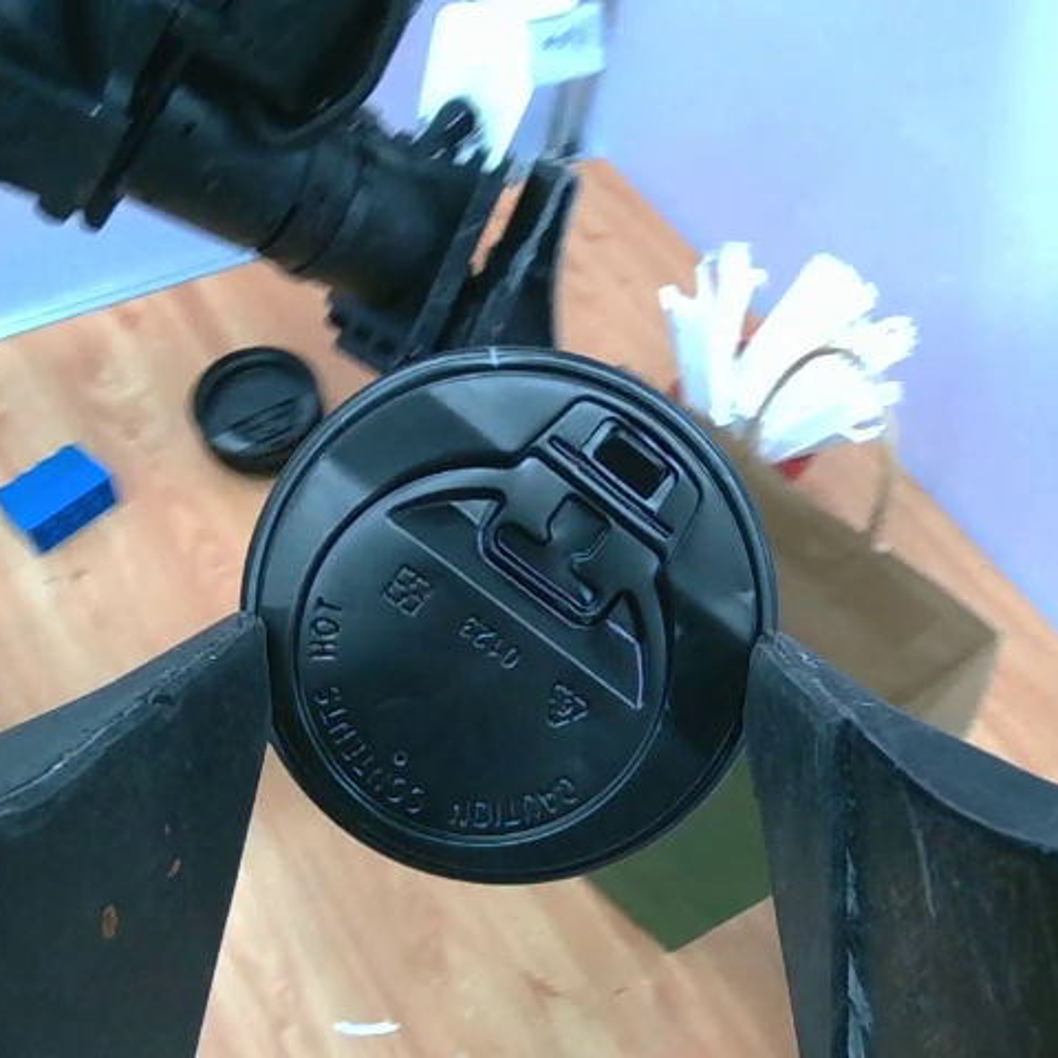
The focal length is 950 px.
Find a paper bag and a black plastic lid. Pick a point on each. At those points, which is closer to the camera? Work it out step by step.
Paper bag: at (867, 611), depth ~ 45.3 cm
Black plastic lid: at (510, 578), depth ~ 14.8 cm
Comparison: 14.8 < 45.3
Closer: black plastic lid
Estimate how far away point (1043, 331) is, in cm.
67.5
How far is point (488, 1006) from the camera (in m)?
0.535
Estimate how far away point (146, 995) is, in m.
0.101
